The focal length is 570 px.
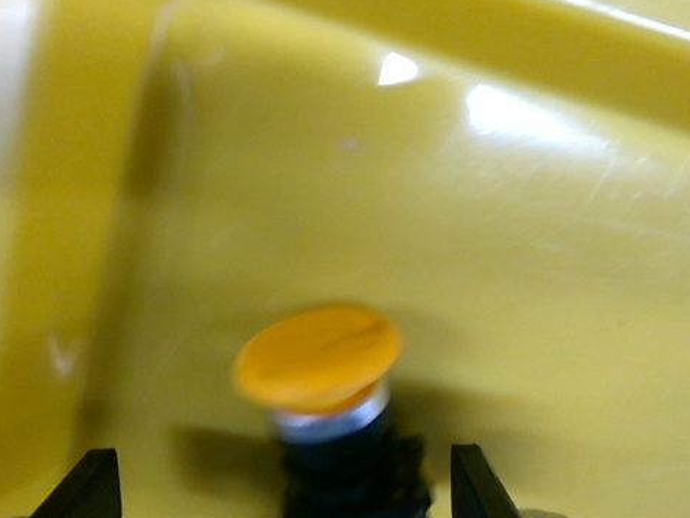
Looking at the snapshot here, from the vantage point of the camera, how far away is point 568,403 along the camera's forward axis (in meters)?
0.152

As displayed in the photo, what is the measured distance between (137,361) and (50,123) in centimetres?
6.9

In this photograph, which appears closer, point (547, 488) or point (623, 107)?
point (623, 107)

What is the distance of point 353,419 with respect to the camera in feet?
0.409

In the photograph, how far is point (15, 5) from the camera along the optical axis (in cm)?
10.4

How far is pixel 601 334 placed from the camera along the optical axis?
0.147 m

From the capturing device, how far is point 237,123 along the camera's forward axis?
138 millimetres

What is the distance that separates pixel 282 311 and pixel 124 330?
0.044m

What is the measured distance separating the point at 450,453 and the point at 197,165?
10.3 centimetres

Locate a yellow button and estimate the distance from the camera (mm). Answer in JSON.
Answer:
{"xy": [323, 406], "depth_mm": 123}

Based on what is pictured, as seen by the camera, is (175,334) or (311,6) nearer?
(311,6)

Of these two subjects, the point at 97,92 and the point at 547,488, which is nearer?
the point at 97,92

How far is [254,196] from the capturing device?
142 mm

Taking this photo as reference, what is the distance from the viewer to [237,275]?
14.8cm

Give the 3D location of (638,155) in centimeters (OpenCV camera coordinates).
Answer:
(6.9, -2.5, 13.5)

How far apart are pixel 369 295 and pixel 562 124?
0.062 meters

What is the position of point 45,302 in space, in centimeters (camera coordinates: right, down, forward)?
(-7.3, 1.1, 13.5)

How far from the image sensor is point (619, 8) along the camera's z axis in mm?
102
